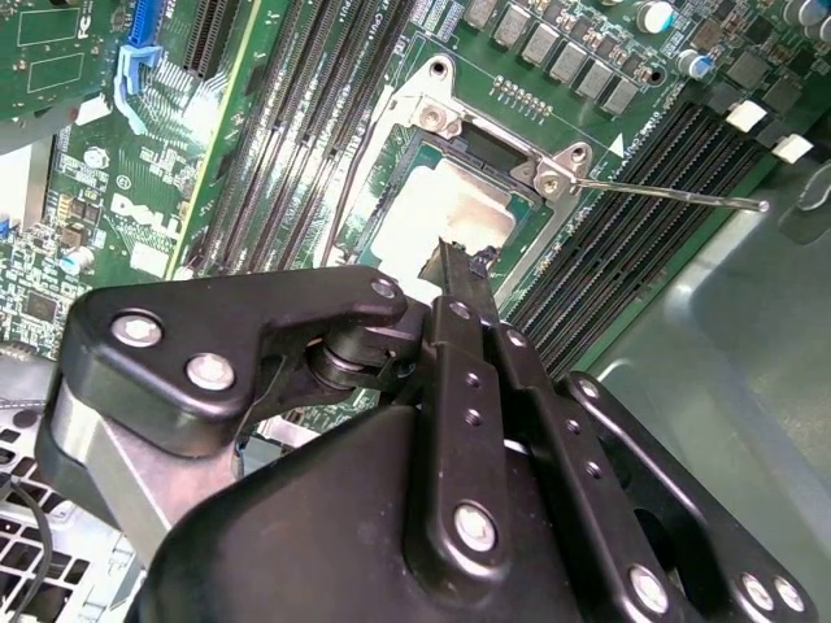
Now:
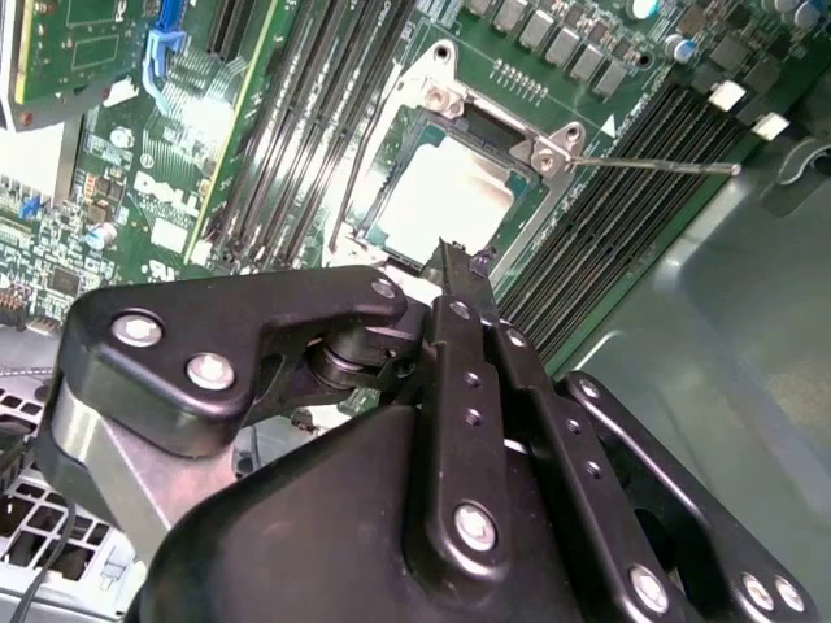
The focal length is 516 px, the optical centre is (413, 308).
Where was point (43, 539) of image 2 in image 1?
[18, 579]
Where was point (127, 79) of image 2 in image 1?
[100, 97]
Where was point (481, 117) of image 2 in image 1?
[480, 137]
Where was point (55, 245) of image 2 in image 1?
[28, 270]
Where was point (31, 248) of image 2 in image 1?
[4, 272]
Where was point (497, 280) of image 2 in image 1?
[498, 307]
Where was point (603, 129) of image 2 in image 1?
[611, 149]
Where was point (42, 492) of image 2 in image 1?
[17, 527]
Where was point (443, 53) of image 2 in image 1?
[439, 69]
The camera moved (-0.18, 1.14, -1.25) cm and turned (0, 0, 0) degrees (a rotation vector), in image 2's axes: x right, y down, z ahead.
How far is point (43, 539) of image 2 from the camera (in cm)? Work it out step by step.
In image 1: (18, 579)
Lens distortion: small
Corrected for the turn = (18, 579) rotated by (0, 0, 0) degrees = (18, 579)
Disparity in y = 579 − 539 = 40 px
Pixels from centre = 579 − 308 = 271 px
Depth = (focal length × move down − pixels from centre × move ahead) ÷ disparity = (516 × 1.14 − 271 × (-1.25)) ÷ 40 = (588.24 − (-338.75)) ÷ 40 = 926.99 ÷ 40 = 23.2 cm
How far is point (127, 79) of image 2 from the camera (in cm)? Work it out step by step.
In image 1: (100, 97)
Lens distortion: small
Corrected for the turn = (100, 97) rotated by (0, 0, 0) degrees = (100, 97)
Disparity in x = 100 − 127 = -27 px
Pixels from centre = 100 − 413 = -313 px
Depth = (focal length × move right − pixels from centre × move ahead) ÷ disparity = (516 × (-0.18) − (-313) × (-1.25)) ÷ (-27) = (-92.88 − 391.25) ÷ (-27) = -484.13 ÷ (-27) = 17.9 cm
